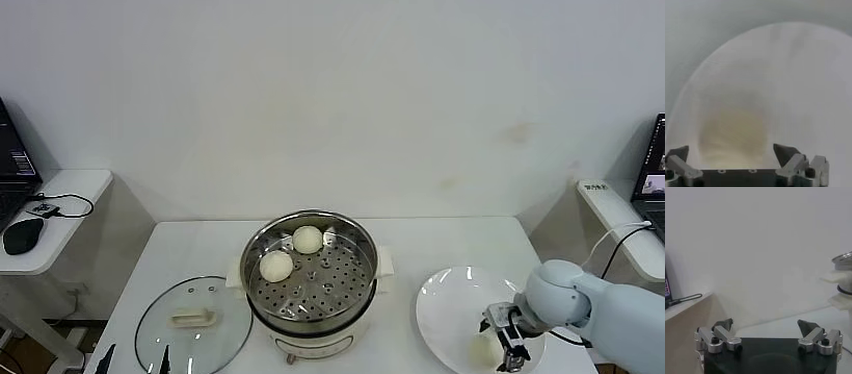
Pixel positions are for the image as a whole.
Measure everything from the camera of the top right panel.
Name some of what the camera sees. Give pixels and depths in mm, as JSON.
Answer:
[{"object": "plate", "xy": [825, 93], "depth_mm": 294}]

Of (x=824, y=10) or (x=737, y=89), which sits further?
(x=824, y=10)

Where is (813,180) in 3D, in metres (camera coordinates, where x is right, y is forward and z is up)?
(0.038, 0.155, -0.060)

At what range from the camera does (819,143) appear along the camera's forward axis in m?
0.294

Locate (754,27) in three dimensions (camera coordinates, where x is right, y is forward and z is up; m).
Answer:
(-0.005, 0.272, 0.083)

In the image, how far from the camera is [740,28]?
0.875 ft

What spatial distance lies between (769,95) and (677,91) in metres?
0.114

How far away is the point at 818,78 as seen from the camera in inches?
11.35

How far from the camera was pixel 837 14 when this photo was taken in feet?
0.994

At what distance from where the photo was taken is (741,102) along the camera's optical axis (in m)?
0.262

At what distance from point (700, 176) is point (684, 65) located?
0.486ft

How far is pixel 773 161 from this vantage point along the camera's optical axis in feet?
0.905

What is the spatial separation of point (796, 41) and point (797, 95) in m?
0.066

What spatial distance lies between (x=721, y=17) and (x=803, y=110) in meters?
0.156

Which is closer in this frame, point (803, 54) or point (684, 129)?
point (684, 129)

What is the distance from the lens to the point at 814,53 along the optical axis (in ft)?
0.904

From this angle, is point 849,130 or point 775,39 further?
point 849,130

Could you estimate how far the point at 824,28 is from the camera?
0.872 feet
